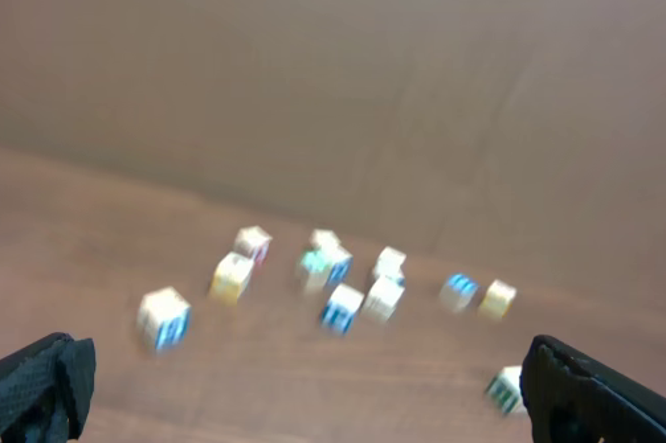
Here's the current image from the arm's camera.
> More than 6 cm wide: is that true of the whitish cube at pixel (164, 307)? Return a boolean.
False
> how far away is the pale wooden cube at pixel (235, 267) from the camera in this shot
About 43.8 cm.
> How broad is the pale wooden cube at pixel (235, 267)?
About 3.5 cm.
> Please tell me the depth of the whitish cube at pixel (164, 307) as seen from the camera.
About 35.9 cm.
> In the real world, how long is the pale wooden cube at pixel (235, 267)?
About 5.0 cm.
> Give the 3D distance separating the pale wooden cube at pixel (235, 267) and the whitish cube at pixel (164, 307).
About 9.5 cm.
